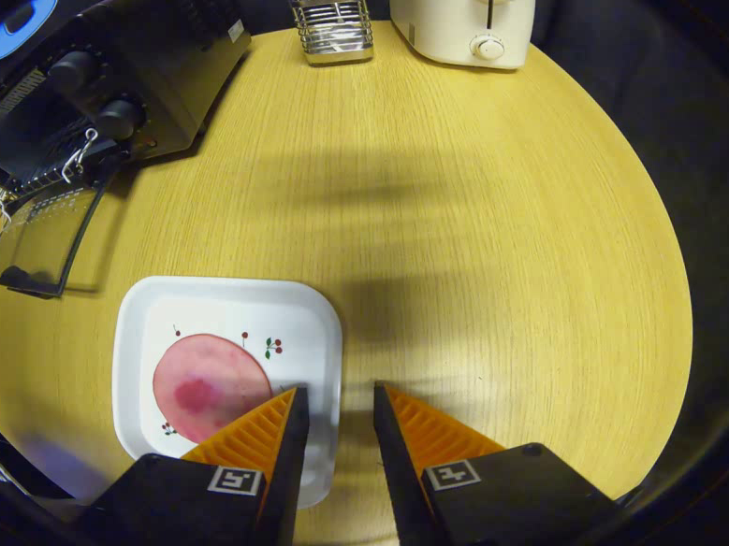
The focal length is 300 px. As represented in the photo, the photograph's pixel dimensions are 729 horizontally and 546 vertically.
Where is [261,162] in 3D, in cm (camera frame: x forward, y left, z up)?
(21.6, 8.1, 10.2)

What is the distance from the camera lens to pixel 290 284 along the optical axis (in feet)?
0.57

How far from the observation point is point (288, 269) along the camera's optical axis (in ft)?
0.62

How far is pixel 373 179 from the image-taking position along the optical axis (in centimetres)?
20.8

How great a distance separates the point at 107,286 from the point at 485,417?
0.31 metres

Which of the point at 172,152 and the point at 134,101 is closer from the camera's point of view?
the point at 134,101

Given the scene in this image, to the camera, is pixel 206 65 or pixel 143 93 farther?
pixel 206 65

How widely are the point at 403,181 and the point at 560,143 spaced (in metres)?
0.18

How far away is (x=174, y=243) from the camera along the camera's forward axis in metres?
0.20

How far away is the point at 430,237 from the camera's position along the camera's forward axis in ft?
0.64

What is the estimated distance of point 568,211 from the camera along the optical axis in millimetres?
200

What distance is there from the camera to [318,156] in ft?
0.71

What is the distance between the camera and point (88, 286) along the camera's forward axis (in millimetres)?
186

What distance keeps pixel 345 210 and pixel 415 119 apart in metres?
0.12

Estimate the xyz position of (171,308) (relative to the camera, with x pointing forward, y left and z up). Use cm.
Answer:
(17.7, 13.3, -3.1)

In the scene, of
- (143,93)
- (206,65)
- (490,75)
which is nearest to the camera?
(143,93)

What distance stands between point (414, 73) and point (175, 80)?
0.24 metres
